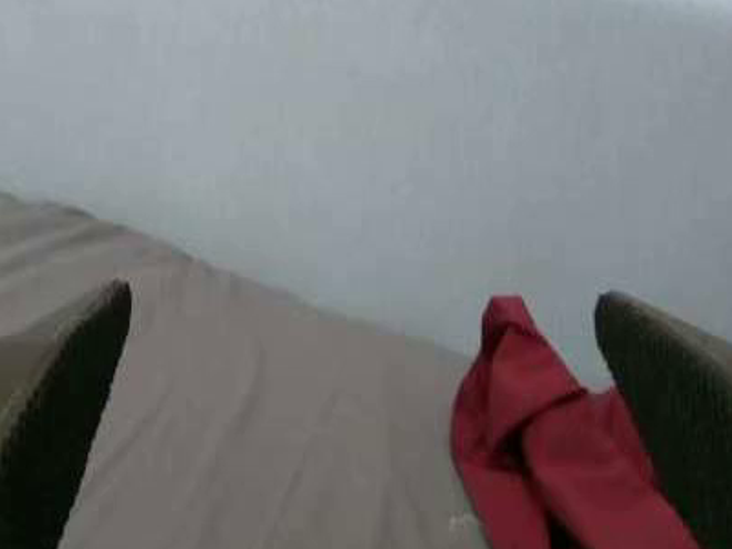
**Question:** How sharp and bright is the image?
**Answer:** It is rather blurry and dimly lit.

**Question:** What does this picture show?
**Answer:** A crumpled red cloth lies at the lower right on a wrinkled grey-beige fabric surface, with a plain pale grey area behind it and a dark gripper finger at each side.

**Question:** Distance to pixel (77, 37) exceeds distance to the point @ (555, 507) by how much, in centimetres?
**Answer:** 29.8 cm

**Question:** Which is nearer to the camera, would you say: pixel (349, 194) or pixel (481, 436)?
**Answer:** Pixel (481, 436)

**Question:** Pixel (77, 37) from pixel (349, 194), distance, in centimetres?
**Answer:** 37.8 cm

